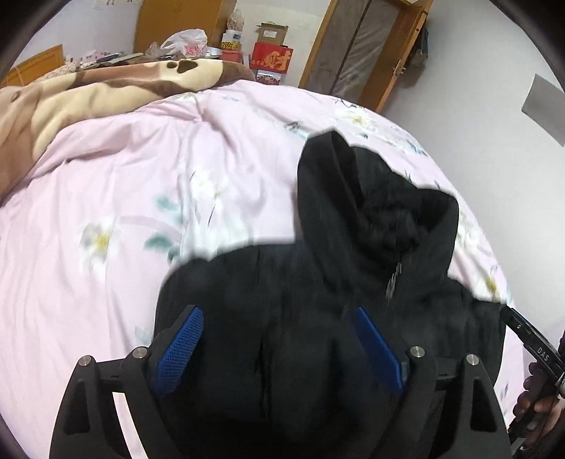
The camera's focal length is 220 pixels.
How far apart, point to point, are the spot at (x=417, y=241) and the spot at (x=401, y=354)?
A) 10.7 inches B) 2.4 inches C) 5.0 inches D) 1.1 inches

A)

Pick the nearer of the black hooded padded jacket at (x=318, y=290) and the spot at (x=170, y=285).
A) the spot at (x=170, y=285) B) the black hooded padded jacket at (x=318, y=290)

A)

Given 8 inches, is the spot at (x=278, y=180) nearer the camera than that?
A) Yes B) No

B)

Measure the straight-line distance from the spot at (x=170, y=285) to the black hooded padded jacket at (x=318, y=290).
A) 5.6 inches B) 3.9 inches C) 7.9 inches

A)

Could you estimate how far the spot at (x=132, y=209) is from the camera?
A) 9.0 inches B) 16.5 inches

A)

Quick check: how far is the spot at (x=296, y=144) from the pink quilt at (x=141, y=198)?
A) 20.2 inches B) 4.7 inches C) 12.4 inches D) 7.7 inches

C)

